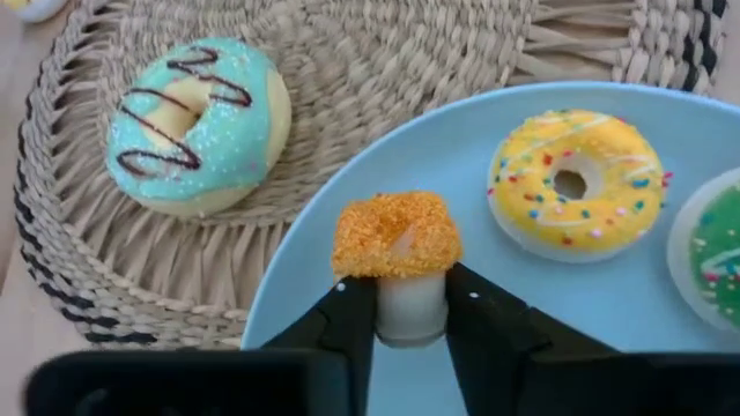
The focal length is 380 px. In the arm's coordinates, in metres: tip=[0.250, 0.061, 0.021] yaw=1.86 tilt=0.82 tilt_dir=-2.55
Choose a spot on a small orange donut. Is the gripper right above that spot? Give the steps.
Small orange donut: at (397, 235)
Where the gripper would land: (411, 278)
Offset right in the image ≈ 0.000 m
Offset up in the image ≈ 0.008 m
Image right, in the arm's axes = (cos(yaw), sin(yaw)) = (cos(1.86), sin(1.86)) = (-0.285, 0.958)
Image up, in the arm's axes = (-sin(yaw), cos(yaw)) = (-0.958, -0.285)
Move = offset right × image right + offset up × image up = 0.000 × (-0.285, 0.958) + 0.008 × (-0.958, -0.285) = (-0.008, -0.002) m
New position = tip + move = (0.250, 0.061) + (-0.008, -0.002) = (0.242, 0.059) m
Distance to move = √((-0.008)² + (-0.002)²) = 0.008 m
Lined up (within 0.02 m)? 0.008 < 0.02, so yes
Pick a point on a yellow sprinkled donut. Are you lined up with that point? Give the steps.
Yellow sprinkled donut: at (575, 183)
Where the gripper would land: (411, 278)
Offset right in the image ≈ 0.049 m
Offset up in the image ≈ 0.026 m
Image right, in the arm's axes = (cos(yaw), sin(yaw)) = (cos(1.86), sin(1.86)) = (-0.285, 0.958)
Image up, in the arm's axes = (-sin(yaw), cos(yaw)) = (-0.958, -0.285)
Move = offset right × image right + offset up × image up = 0.049 × (-0.285, 0.958) + 0.026 × (-0.958, -0.285) = (-0.039, 0.040) m
New position = tip + move = (0.250, 0.061) + (-0.039, 0.040) = (0.211, 0.101) m
Distance to move = √((-0.039)² + 0.040²) = 0.056 m
Lined up (within 0.02 m)? 0.056 ≥ 0.02, so no
